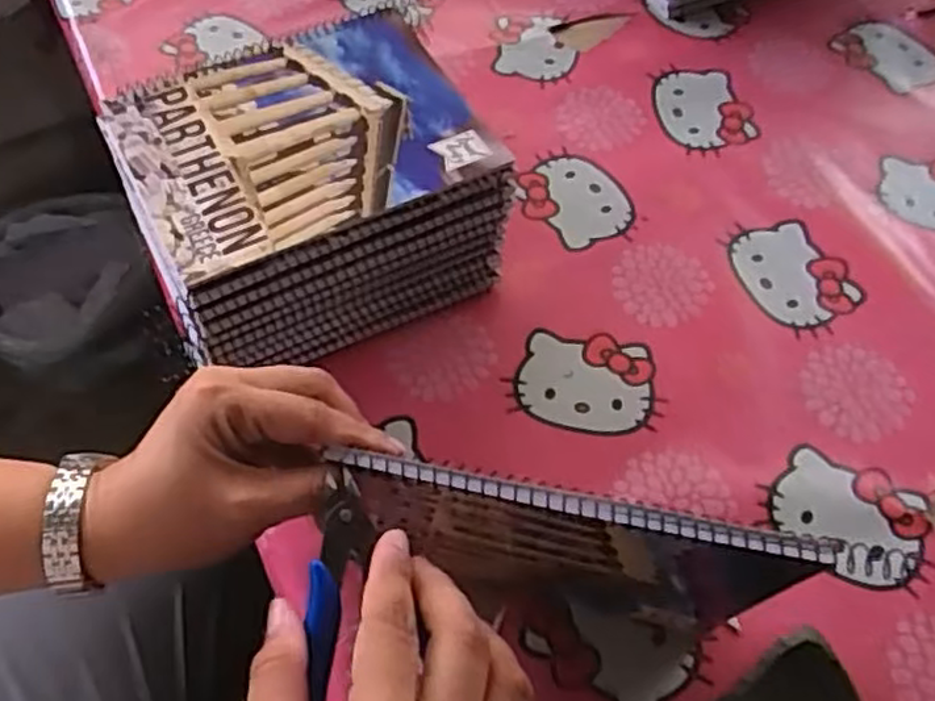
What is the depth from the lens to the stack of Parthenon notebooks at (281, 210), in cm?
52.8
